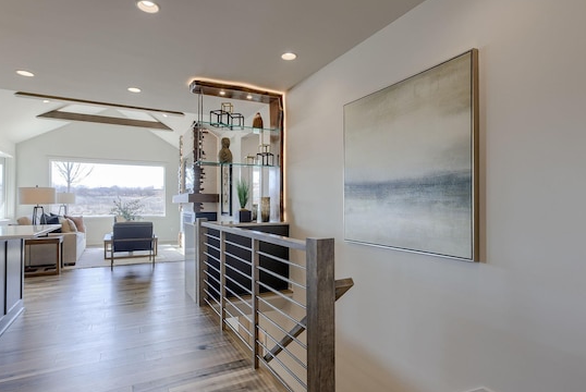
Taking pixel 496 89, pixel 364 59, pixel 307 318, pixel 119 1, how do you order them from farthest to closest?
pixel 364 59 → pixel 119 1 → pixel 496 89 → pixel 307 318

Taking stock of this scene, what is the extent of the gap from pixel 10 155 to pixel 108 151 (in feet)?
7.06

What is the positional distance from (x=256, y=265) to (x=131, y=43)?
6.89ft

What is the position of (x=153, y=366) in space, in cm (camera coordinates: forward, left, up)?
(216, 97, -118)

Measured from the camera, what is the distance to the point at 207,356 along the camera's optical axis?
7.57 ft

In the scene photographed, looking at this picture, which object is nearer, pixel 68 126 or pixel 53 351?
pixel 53 351

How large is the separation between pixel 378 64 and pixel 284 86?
145cm

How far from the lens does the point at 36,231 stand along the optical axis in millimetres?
3186

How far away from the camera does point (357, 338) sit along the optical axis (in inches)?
108

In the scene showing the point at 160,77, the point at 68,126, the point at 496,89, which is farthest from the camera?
the point at 68,126

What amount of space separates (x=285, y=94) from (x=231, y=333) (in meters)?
2.75

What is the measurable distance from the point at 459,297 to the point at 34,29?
3519 millimetres

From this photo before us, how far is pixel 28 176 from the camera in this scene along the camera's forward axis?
27.0 feet

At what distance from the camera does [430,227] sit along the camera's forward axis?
205 centimetres

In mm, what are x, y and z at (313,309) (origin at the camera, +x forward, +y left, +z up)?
(1451, -90, -517)

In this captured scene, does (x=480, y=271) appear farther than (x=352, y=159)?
No

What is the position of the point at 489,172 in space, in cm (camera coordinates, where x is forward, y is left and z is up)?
(179, -106, 12)

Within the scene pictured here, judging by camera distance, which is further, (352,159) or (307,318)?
(352,159)

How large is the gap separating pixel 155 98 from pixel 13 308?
2.74 metres

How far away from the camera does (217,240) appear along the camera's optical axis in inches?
128

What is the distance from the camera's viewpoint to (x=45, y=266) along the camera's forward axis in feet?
17.6

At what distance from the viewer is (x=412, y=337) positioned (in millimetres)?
2215

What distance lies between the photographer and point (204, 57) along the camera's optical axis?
296cm
